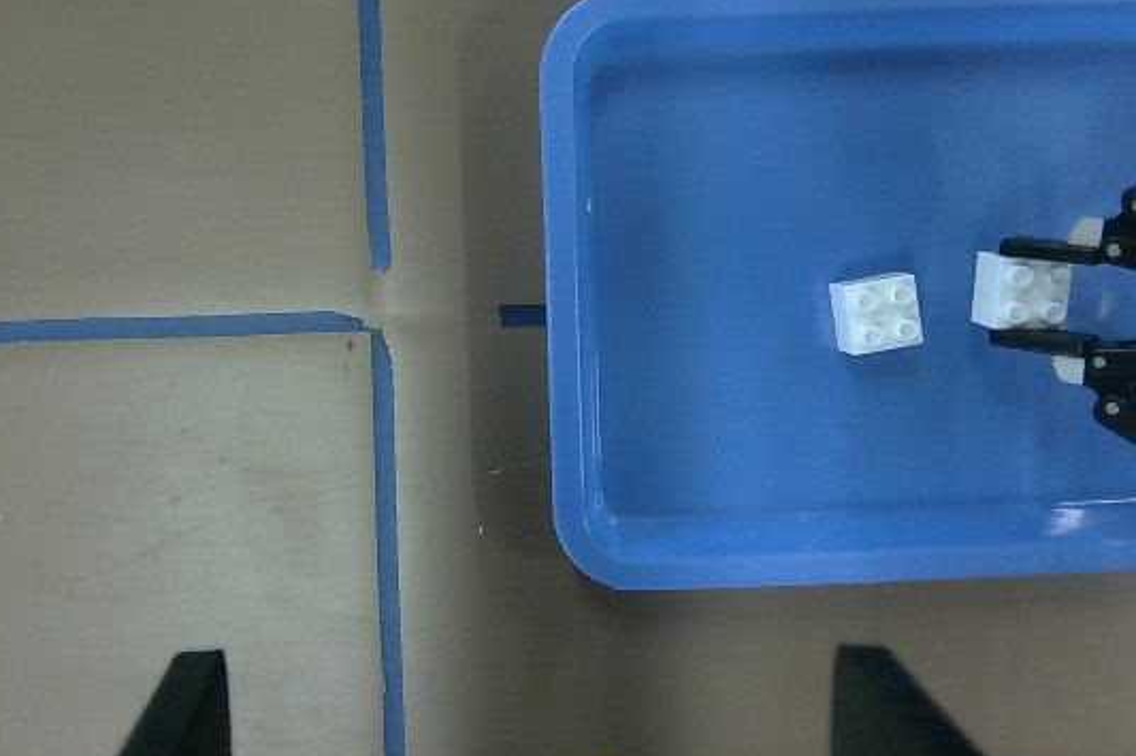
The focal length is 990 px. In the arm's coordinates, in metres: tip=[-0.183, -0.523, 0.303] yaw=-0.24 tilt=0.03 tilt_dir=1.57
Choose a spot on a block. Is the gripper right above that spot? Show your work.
Block: at (877, 320)
Spot straight below the gripper: (491, 376)
Offset right in the picture: about 0.173 m
Offset up in the picture: about 0.028 m
Picture right, in the arm's axes = (cos(yaw), sin(yaw)) = (cos(-0.24), sin(-0.24)) = (0.971, -0.238)
Picture up, in the arm's axes = (-sin(yaw), cos(yaw)) = (0.238, 0.971)
Move = offset right * picture right + offset up * picture up = 0.173 * (0.971, -0.238) + 0.028 * (0.238, 0.971) = (0.175, -0.014) m
Goal = tip + move = (-0.183, -0.523) + (0.175, -0.014) = (-0.008, -0.537) m
Length of the move = sqrt(0.175^2 + (-0.014)^2) = 0.176 m
Lined up (within 0.02 m)? 0.176 >= 0.02, so no
